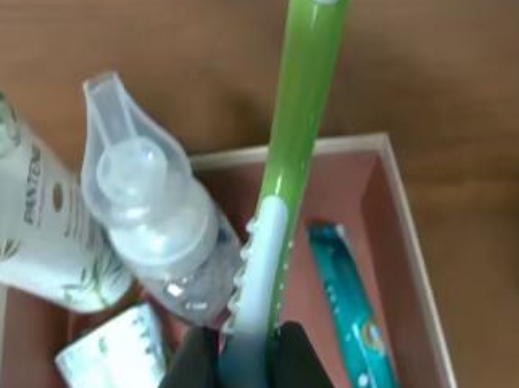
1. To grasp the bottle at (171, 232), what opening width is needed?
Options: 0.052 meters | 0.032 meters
0.032 meters
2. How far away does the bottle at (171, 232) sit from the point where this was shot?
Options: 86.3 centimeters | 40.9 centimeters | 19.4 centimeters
19.4 centimeters
